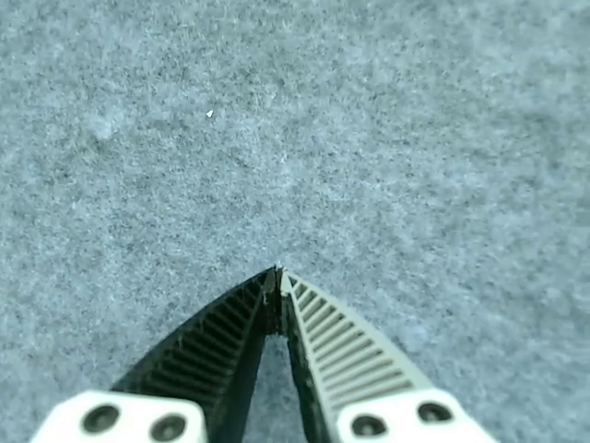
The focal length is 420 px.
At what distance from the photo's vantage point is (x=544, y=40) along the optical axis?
11.4 centimetres

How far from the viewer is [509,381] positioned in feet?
0.371

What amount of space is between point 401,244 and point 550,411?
0.059 metres

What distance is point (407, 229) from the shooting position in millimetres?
119

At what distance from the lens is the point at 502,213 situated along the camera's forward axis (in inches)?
4.51

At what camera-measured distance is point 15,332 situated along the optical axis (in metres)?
0.146

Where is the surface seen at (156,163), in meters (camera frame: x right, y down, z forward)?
(-0.045, -0.019, 0.136)

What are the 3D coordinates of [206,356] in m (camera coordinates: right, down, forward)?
(-0.019, 0.029, 0.091)

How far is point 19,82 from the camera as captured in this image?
0.490 feet

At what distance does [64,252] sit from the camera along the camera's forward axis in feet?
0.468

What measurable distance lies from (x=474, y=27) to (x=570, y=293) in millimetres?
77

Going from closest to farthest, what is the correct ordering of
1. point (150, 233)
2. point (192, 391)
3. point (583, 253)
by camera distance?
point (192, 391) → point (583, 253) → point (150, 233)

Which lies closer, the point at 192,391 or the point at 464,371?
the point at 192,391

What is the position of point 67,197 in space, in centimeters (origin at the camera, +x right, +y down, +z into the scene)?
(-7.8, -0.9, 14.3)

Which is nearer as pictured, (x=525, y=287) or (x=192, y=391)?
(x=192, y=391)

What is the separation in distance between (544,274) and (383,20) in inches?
3.32

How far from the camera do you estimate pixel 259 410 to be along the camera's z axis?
12.1cm

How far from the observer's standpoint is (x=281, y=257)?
0.126m

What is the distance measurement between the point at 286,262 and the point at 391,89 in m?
0.059

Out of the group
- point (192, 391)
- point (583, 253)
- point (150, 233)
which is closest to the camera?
point (192, 391)

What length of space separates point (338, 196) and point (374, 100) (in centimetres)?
3.0

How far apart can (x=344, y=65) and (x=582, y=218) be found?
7.8 cm

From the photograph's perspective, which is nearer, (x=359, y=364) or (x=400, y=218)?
(x=359, y=364)
